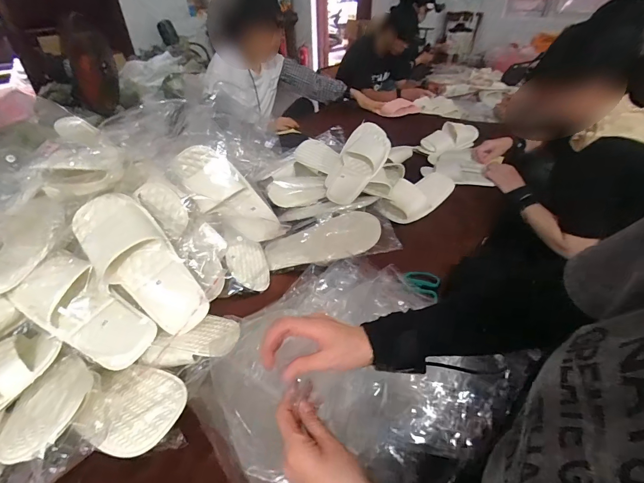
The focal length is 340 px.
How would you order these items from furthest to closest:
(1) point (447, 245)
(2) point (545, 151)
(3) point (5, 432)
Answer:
1. (2) point (545, 151)
2. (1) point (447, 245)
3. (3) point (5, 432)

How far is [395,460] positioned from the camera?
1.448 feet

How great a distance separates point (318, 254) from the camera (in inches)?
28.57

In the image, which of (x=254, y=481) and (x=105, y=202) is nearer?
(x=254, y=481)

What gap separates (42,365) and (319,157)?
75.2cm

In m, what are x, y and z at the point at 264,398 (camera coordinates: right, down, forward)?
(-0.083, 0.227, 0.497)

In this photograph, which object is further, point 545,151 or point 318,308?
point 545,151

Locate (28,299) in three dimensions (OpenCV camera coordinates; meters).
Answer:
(-0.434, 0.085, 0.507)

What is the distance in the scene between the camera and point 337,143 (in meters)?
1.10

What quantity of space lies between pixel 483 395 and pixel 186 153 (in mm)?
643

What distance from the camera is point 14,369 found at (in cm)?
47.2

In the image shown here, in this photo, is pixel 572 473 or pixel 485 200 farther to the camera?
pixel 485 200

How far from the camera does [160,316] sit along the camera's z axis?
0.54 metres

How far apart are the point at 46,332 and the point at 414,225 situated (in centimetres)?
77.4

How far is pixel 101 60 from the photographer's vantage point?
196.7 cm

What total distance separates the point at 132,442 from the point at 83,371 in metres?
0.12

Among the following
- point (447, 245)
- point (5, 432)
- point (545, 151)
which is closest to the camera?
point (5, 432)

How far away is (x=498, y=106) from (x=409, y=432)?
66.77 inches

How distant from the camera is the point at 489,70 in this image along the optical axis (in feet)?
7.82

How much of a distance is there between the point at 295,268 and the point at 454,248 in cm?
41.2

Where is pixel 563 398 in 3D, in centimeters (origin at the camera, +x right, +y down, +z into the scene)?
(18.7, 12.1, 26.5)

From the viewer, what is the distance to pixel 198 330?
0.56m

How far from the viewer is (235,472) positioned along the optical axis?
1.440ft
